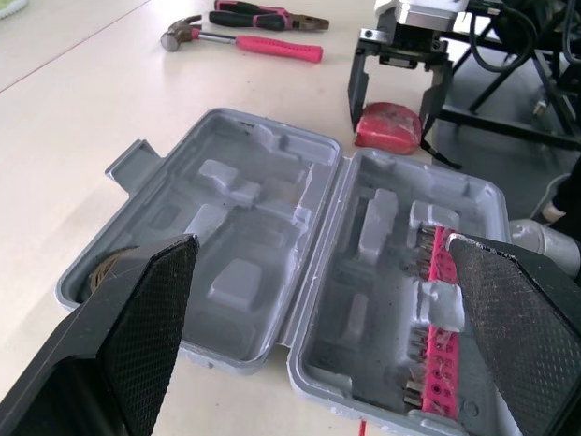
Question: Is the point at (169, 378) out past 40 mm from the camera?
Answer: yep

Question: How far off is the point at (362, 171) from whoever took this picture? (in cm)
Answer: 29.5 cm from the camera.

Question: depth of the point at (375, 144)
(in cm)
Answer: Roughly 33.5 cm.

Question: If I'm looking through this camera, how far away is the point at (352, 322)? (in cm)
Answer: 21.1 cm.

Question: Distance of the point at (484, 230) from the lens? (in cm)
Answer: About 27.4 cm.

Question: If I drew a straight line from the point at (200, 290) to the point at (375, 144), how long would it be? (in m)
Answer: Around 0.207 m, point to point.

